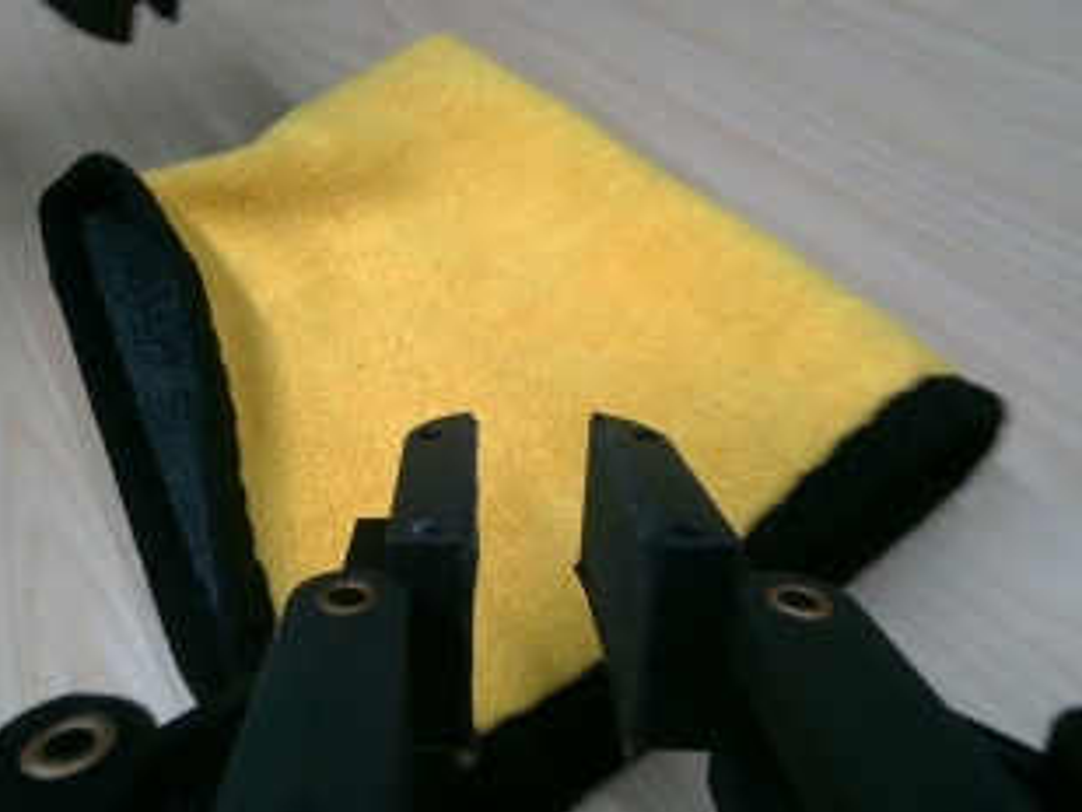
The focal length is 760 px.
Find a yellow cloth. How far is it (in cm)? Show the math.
Pixel: (463, 264)
Edges: (253, 517), (662, 177)
Size in the image = sqrt((662 - 253)^2 + (517 - 177)^2) = 532 px
Physical size ≈ 13.6 cm
Distance from the camera = focal length * physical size / size in the image = 760 * 13.6 / 532 = 19.4 cm
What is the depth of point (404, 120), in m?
0.23
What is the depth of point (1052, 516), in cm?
14.1
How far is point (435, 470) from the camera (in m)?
0.09
